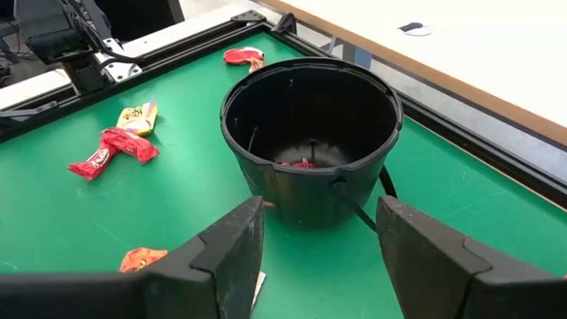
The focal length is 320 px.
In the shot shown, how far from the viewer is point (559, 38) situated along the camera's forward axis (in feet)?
1.807

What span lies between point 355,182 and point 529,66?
445mm

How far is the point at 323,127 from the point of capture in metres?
0.421

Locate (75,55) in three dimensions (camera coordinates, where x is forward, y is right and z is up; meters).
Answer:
(0.516, -0.338, 0.169)

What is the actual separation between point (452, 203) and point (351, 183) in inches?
6.98

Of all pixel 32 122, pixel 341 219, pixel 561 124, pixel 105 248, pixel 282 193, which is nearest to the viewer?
pixel 282 193

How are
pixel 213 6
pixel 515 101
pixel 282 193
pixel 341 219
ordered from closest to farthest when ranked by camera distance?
1. pixel 282 193
2. pixel 341 219
3. pixel 515 101
4. pixel 213 6

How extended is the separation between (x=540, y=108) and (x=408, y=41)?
0.246m

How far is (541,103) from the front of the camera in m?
0.444

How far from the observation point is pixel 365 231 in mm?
360

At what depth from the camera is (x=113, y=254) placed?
368 mm

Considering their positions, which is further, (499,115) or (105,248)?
(499,115)

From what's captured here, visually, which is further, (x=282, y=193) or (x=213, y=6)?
(x=213, y=6)

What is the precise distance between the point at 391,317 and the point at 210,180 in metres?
0.272

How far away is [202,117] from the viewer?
52.1 centimetres

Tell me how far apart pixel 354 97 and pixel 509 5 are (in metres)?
0.547

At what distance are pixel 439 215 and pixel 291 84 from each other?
234 mm

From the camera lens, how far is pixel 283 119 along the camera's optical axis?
40.7 cm

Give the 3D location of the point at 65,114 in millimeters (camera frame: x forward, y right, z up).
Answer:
(555, -380, 78)

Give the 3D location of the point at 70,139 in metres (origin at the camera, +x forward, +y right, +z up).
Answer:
(0.513, -0.343, 0.033)

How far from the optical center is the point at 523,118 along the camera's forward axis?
44.6 centimetres

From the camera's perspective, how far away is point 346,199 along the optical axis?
0.913ft

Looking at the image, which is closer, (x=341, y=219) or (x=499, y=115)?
(x=341, y=219)
